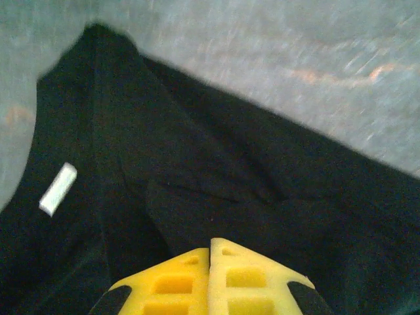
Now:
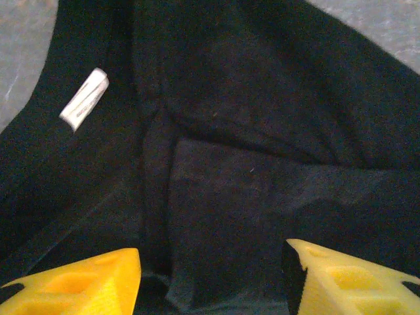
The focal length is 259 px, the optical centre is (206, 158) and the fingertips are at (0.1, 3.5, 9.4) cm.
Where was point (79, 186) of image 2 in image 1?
[56, 260]
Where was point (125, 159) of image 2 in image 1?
[95, 230]
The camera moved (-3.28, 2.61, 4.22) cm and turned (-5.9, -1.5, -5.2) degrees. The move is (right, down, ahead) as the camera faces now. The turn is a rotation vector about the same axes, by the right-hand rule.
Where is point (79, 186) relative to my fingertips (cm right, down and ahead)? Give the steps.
Same point in image 1: (56, 260)
Lens distortion: small
Without the rotation = (56, 260) rotated by (5.9, 1.5, 5.2) degrees = (62, 216)
Disparity in y = 216 - 186 = 30 px
Pixels from centre = 216 - 158 = 58 px
Depth = (focal length × move down - pixels from centre × move ahead) / disparity = (259 × 2.61 - 58 × 4.22) / 30 = (675.99 - 244.76) / 30 = 431.23 / 30 = 14.4 cm
Right of the camera = (x - centre x) × depth / focal length = (79 - 206) × 14.4 / 259 = -7.1 cm
Down from the camera = (y - centre y) × depth / focal length = (186 - 158) × 14.4 / 259 = 1.6 cm
From the fingertips = (right, down, depth) - fingertips = (-7.1, 1.6, 14.4) - (0.1, 3.5, 9.4) = (-7.2, -1.9, 5.0) cm
Between the fingers? no
